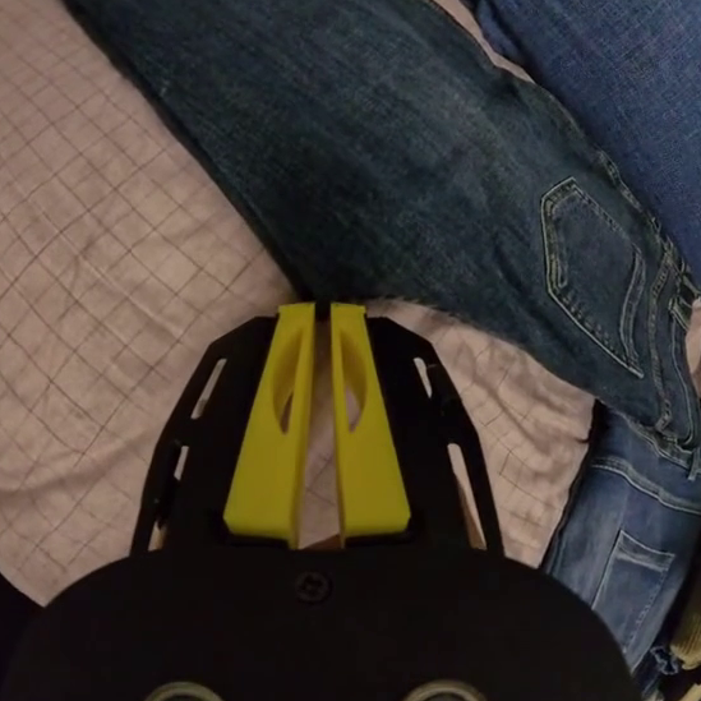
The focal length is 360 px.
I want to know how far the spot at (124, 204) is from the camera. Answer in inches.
The spot at (124, 204) sits about 8.6 in away.
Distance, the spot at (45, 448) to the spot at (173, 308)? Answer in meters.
It comes to 0.132 m.
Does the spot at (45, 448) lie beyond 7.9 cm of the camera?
yep
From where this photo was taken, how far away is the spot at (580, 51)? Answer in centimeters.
36.7 cm from the camera.
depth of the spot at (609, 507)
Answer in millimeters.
I'd say 381 mm.
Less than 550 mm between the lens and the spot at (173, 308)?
yep
